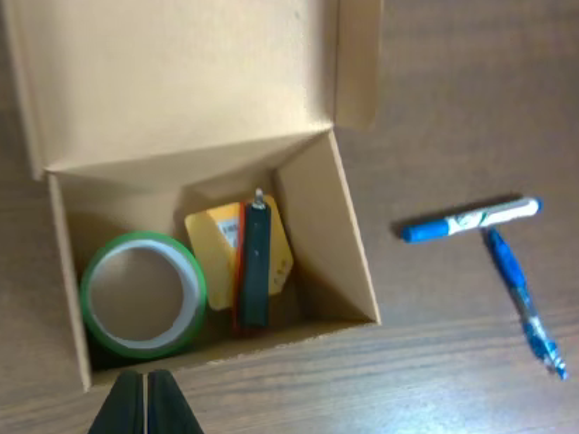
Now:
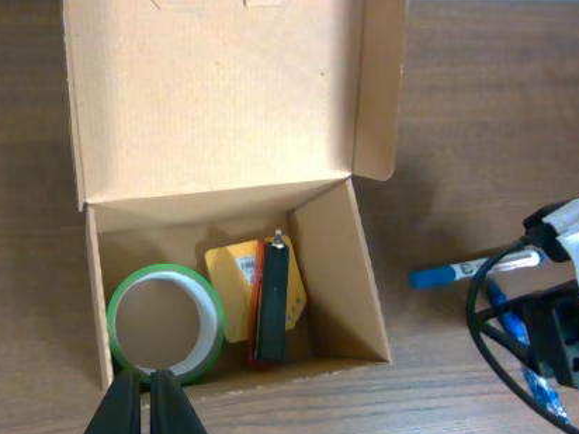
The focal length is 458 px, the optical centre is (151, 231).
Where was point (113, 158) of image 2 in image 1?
[71, 120]
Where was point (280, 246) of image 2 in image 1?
[261, 207]
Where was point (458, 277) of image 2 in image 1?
[453, 230]
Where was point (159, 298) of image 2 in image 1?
[138, 268]
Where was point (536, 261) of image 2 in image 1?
[534, 210]
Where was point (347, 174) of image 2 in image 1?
[329, 126]
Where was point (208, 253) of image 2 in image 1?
[188, 218]
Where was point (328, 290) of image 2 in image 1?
[314, 250]
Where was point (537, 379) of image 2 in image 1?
[536, 331]
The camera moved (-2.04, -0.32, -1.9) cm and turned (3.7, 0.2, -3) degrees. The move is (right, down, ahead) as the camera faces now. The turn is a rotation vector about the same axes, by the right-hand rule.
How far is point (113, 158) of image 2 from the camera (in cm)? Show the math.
Match in image 1: (71, 120)
Lens distortion: small
Without the rotation = (71, 120) rotated by (-3.7, -0.2, 3) degrees = (76, 147)
Shift in x = 76 - 113 = -37 px
Pixels from centre = 76 - 151 = -75 px
Depth = (focal length * move right - pixels from centre * move ahead) / shift = (458 * (-2.04) - (-75) * (-1.9)) / (-37) = (-934.32 - 142.5) / (-37) = -1076.82 / (-37) = 29.1 cm
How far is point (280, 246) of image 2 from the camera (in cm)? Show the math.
Match in image 1: (261, 207)
Lens distortion: small
Without the rotation = (261, 207) rotated by (-3.7, -0.2, 3) degrees = (260, 242)
Shift in x = 260 - 280 = -20 px
Pixels from centre = 260 - 151 = 109 px
Depth = (focal length * move right - pixels from centre * move ahead) / shift = (458 * (-2.04) - 109 * (-1.9)) / (-20) = (-934.32 - (-207.1)) / (-20) = -727.22 / (-20) = 36.4 cm
